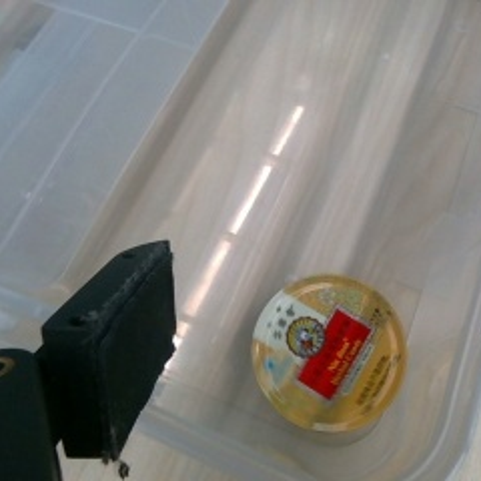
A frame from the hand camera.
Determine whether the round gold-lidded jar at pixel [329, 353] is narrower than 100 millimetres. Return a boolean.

true

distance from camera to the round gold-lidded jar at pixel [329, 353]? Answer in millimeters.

210 millimetres

